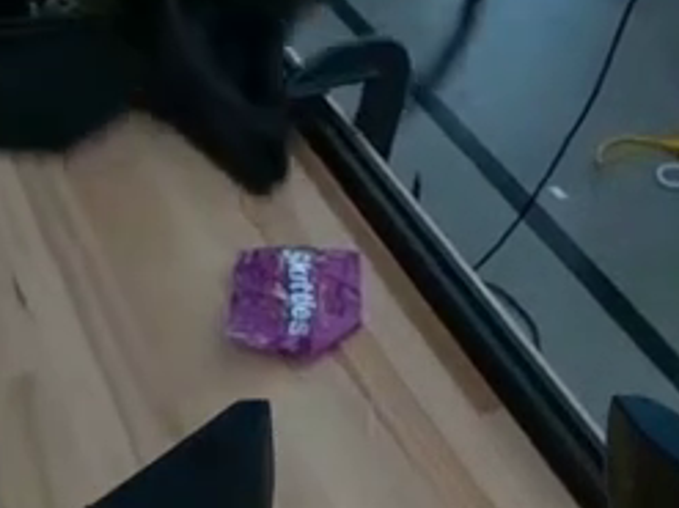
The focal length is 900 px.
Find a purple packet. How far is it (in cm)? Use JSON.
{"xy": [292, 281], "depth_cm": 46.5}
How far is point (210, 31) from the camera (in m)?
0.305
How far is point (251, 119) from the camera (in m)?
0.340
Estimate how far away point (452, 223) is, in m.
1.972
